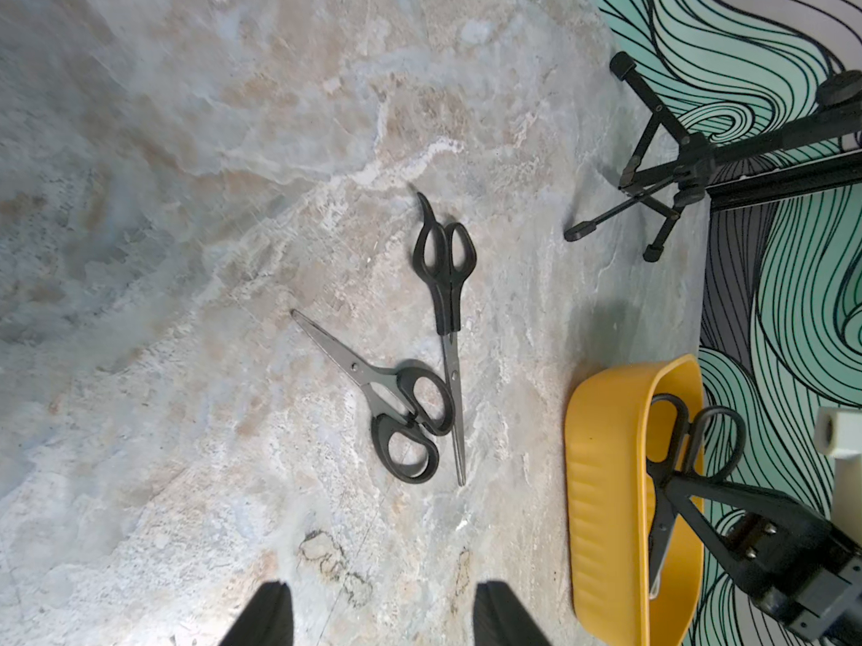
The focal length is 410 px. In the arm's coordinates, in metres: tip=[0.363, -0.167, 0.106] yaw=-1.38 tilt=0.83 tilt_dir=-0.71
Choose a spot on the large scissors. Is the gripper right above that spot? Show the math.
Large scissors: pixel (397, 381)
Where the gripper would land: (228, 501)
Gap right in the picture ≈ 0.089 m
Gap up in the picture ≈ 0.045 m
Picture right, in the arm's axes = (cos(yaw), sin(yaw)) = (cos(-1.38), sin(-1.38)) = (0.190, -0.982)
Picture up, in the arm's axes = (-sin(yaw), cos(yaw)) = (0.982, 0.190)
Move = gap right · picture right + gap up · picture up = 0.089 · (0.190, -0.982) + 0.045 · (0.982, 0.190) = (0.061, -0.079) m
New position = tip + move = (0.363, -0.167) + (0.061, -0.079) = (0.424, -0.246) m
Length of the move = √(0.061² + (-0.079)²) = 0.100 m
Lined up (within 0.02 m)? 0.100 ≥ 0.02, so no
